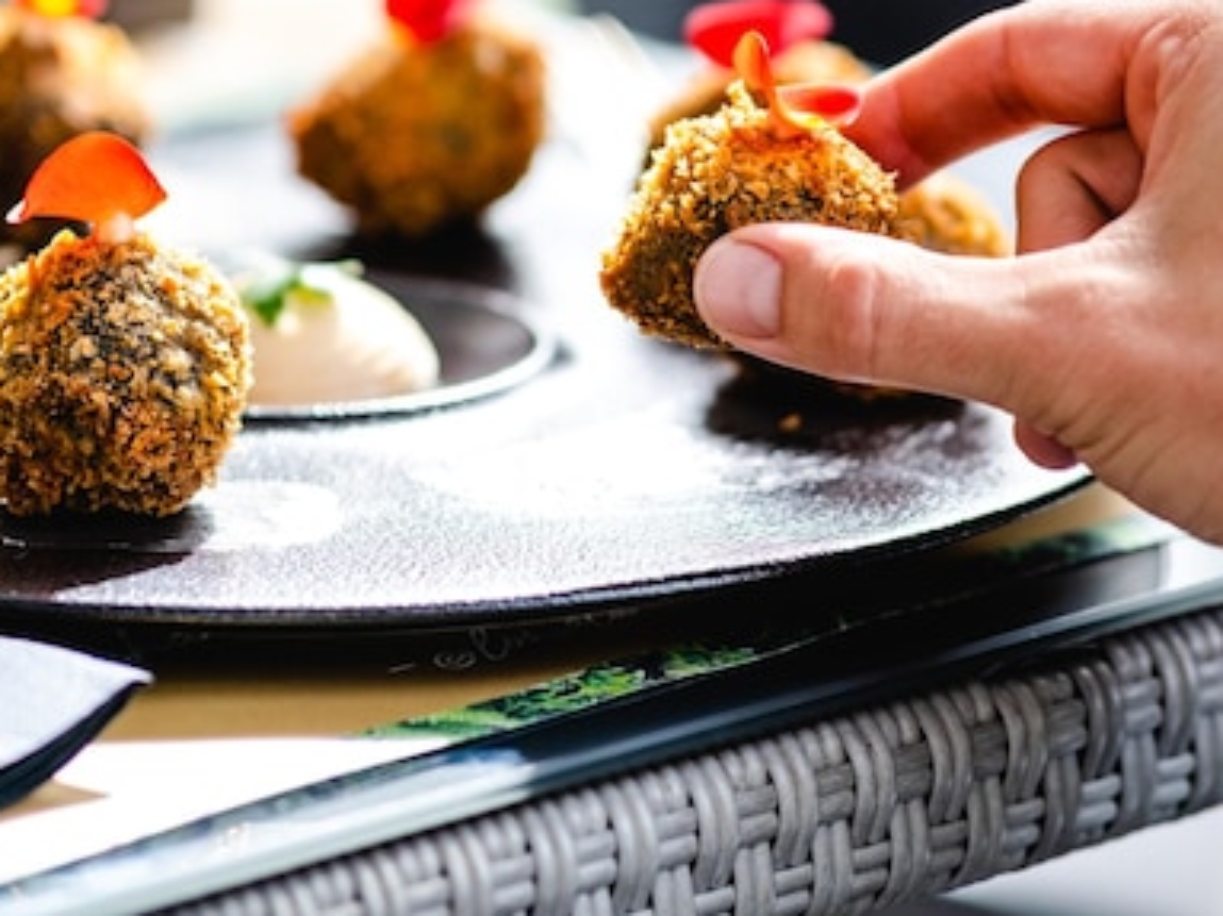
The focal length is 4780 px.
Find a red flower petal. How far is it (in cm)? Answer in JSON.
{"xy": [91, 186], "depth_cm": 76.7}
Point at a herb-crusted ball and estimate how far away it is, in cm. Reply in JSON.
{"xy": [103, 352], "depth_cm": 75.8}
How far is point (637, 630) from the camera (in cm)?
76.3
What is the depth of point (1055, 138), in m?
0.86
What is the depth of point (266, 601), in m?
0.73
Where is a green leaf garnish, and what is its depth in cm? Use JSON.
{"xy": [295, 288], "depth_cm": 85.9}
